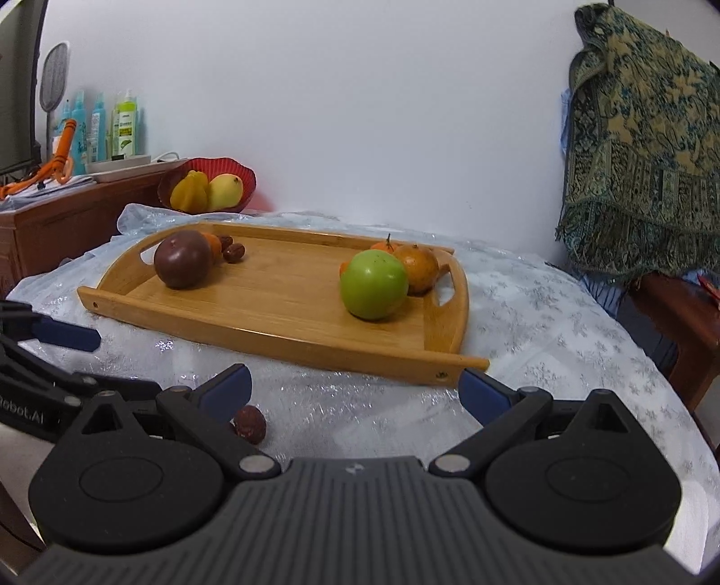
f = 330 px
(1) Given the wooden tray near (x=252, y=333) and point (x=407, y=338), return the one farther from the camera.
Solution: point (x=407, y=338)
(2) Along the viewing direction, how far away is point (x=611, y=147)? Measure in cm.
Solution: 48.4
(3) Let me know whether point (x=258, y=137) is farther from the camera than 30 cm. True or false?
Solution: true
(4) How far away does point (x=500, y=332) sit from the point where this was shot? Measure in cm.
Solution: 29.9
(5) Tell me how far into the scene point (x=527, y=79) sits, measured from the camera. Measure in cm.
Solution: 57.6
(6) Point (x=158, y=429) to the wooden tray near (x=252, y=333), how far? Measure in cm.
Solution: 15.7
